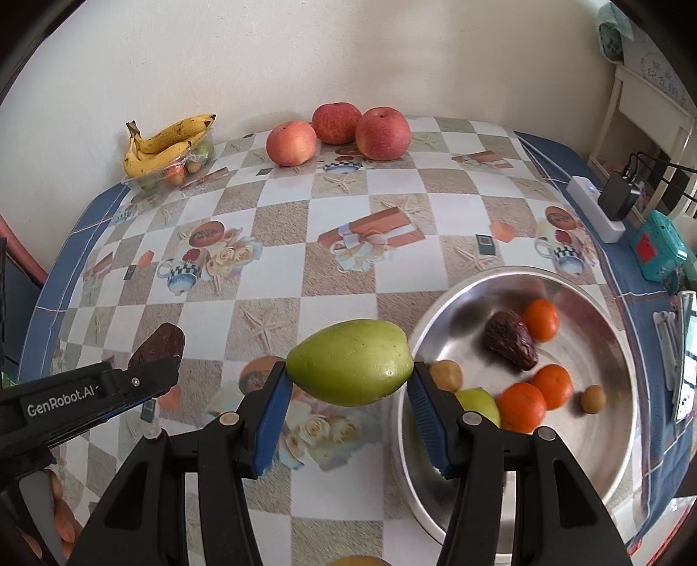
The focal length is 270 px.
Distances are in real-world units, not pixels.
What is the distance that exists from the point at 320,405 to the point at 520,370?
0.525 feet

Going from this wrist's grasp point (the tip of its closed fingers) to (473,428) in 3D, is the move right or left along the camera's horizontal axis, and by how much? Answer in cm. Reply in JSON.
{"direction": "right", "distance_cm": 3.8}

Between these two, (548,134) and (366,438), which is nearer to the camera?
(366,438)

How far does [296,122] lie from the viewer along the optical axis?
29.5 centimetres

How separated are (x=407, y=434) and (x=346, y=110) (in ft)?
1.287

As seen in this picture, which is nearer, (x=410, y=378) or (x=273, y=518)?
(x=410, y=378)

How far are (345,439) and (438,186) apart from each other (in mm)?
270

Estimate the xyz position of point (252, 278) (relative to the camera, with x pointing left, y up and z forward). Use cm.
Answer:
(9.0, 1.9, 24.5)

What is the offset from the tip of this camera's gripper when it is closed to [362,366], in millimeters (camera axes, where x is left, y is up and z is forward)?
(-5, 11, -30)

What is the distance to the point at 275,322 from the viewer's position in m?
0.219

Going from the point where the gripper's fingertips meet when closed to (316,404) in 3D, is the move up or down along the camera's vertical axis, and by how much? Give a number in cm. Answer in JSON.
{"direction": "down", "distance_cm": 4.0}

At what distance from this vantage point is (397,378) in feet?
0.335

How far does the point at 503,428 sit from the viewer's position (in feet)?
0.465

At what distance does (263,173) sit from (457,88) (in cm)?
36.6

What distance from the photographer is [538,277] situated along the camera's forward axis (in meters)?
0.183

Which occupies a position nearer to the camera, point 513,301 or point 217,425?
point 217,425

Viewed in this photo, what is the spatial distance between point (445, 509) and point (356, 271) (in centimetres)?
20.3

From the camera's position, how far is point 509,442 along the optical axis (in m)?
0.066

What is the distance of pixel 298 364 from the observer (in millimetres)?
105

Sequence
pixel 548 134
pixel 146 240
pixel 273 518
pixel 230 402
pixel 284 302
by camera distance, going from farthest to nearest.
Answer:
pixel 548 134 → pixel 146 240 → pixel 284 302 → pixel 230 402 → pixel 273 518

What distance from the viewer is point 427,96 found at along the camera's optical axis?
354 mm

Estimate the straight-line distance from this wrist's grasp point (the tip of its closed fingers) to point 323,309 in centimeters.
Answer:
9.8

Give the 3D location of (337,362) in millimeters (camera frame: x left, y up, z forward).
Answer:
(4, -24, 100)

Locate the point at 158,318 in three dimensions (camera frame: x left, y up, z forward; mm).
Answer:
(201, -20, 234)

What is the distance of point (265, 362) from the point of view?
202 millimetres

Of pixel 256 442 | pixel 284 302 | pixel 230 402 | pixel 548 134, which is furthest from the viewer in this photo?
pixel 548 134

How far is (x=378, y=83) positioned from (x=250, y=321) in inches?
16.76
